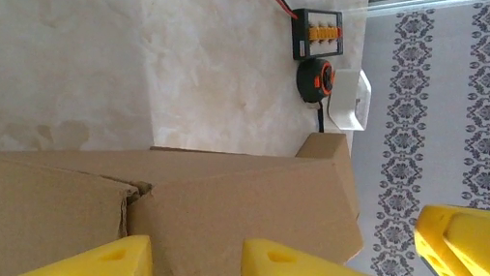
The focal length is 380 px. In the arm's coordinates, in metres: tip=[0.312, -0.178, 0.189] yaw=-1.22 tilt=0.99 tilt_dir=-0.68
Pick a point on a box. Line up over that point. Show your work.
Box: pixel (24, 210)
Going straight down, the gripper lands at: (71, 218)
Gap right in the image ≈ 0.002 m
Gap up in the image ≈ -0.004 m
Image right, in the arm's axes = (cos(yaw), sin(yaw)) = (cos(-1.22), sin(-1.22)) = (0.344, -0.939)
Image up, in the arm's axes = (-sin(yaw), cos(yaw)) = (0.939, 0.344)
Move = gap right * image right + gap up * image up = 0.002 * (0.344, -0.939) + (-0.004) * (0.939, 0.344) = (-0.003, -0.003) m
New position = tip + move = (0.312, -0.178) + (-0.003, -0.003) = (0.309, -0.181) m
Distance to move = sqrt((-0.003)^2 + (-0.003)^2) = 0.004 m
Lined up before the move (within 0.02 m)? 0.004 < 0.02, so yes
